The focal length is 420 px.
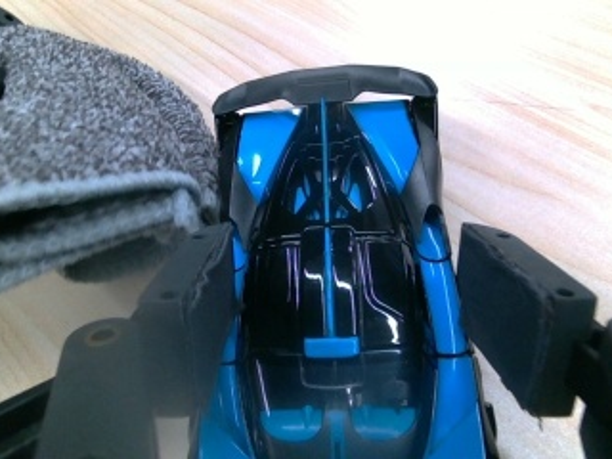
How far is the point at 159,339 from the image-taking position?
0.064 metres

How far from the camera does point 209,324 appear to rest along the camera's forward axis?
74mm

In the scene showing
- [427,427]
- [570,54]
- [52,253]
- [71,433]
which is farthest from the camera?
[570,54]

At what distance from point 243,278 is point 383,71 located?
0.062 meters

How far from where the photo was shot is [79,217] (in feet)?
0.335

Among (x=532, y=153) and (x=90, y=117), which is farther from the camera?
(x=532, y=153)

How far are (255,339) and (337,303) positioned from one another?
0.019 meters

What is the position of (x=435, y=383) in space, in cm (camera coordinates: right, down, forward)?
(2.5, 3.0, 8.0)

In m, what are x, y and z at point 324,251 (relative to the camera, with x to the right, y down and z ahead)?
(0.004, 0.005, 0.087)

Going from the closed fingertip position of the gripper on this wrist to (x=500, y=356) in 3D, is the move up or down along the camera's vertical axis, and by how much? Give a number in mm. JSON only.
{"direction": "down", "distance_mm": 17}

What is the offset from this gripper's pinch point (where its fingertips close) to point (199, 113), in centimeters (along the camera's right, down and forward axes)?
(-4.7, -4.7, 3.4)

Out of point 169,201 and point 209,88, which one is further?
point 209,88

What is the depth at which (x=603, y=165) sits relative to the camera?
0.467 feet

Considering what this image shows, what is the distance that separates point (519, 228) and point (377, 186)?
0.221 feet

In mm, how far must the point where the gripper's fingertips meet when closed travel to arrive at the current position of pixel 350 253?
26

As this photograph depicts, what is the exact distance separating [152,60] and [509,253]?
0.602 feet

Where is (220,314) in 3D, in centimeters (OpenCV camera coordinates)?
(-1.6, 1.7, 8.1)

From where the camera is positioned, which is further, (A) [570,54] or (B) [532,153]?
(A) [570,54]

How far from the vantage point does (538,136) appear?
0.151 meters

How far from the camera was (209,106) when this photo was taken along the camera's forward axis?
0.580ft

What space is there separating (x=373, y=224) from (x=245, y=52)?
13.8cm

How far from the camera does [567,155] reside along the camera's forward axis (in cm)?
14.6

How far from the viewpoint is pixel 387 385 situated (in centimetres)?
7.9

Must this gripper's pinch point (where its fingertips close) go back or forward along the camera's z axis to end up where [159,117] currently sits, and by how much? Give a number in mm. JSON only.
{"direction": "forward", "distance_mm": 21}

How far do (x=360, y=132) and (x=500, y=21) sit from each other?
5.28 inches

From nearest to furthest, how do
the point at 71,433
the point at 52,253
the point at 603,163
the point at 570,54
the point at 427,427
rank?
the point at 71,433, the point at 427,427, the point at 52,253, the point at 603,163, the point at 570,54

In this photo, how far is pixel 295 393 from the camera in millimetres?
81
